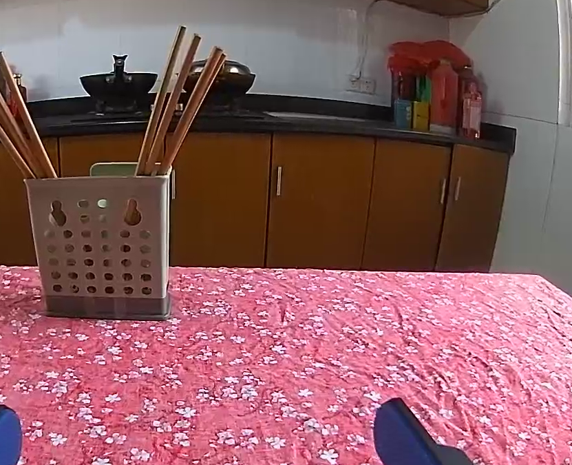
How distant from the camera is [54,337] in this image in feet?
1.14

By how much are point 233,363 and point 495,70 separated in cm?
216.8

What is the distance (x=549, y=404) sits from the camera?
12.65 inches

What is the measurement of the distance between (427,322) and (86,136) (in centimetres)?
131.4

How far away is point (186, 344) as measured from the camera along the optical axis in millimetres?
369

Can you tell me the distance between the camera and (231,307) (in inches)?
17.70

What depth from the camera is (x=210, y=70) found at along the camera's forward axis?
12.72 inches

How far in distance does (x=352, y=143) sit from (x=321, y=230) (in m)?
0.37

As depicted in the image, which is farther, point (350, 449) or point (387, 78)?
point (387, 78)

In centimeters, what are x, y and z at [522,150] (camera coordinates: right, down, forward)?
(115.0, -41.4, 179.1)

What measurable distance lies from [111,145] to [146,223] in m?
1.17

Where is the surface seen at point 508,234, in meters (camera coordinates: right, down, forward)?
(1.112, -0.021, 1.909)

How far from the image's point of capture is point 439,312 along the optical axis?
494 mm

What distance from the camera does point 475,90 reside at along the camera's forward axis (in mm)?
1831

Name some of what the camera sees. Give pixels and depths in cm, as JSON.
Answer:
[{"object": "chopsticks", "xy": [7, 114], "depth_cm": 29.0}, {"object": "perforated holder", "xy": [103, 249], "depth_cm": 37.2}]

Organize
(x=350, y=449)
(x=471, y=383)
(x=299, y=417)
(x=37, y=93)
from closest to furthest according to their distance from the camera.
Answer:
(x=350, y=449) < (x=299, y=417) < (x=471, y=383) < (x=37, y=93)

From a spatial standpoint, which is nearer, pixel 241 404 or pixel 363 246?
pixel 241 404

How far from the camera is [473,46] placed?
204.4cm
